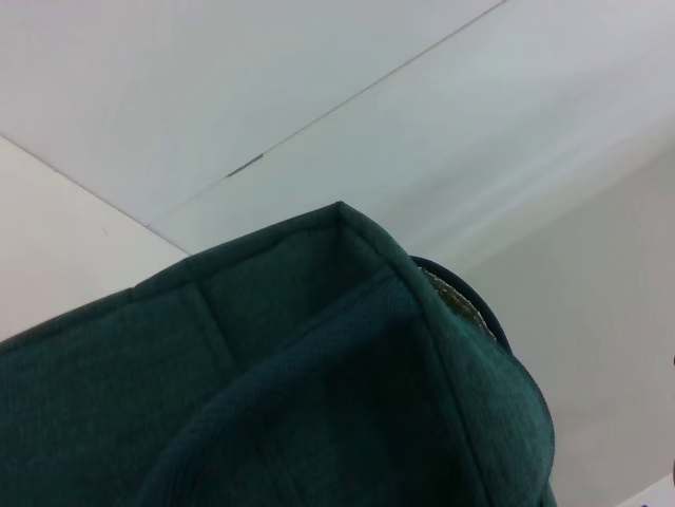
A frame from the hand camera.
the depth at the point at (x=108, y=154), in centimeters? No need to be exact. 54 centimeters
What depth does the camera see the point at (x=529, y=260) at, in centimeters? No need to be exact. 164 centimeters
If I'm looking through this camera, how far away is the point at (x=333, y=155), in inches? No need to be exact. 29 inches
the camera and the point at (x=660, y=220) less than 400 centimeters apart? yep
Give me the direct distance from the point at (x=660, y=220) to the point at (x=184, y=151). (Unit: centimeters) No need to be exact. 142 centimeters
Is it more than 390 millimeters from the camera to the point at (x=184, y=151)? yep
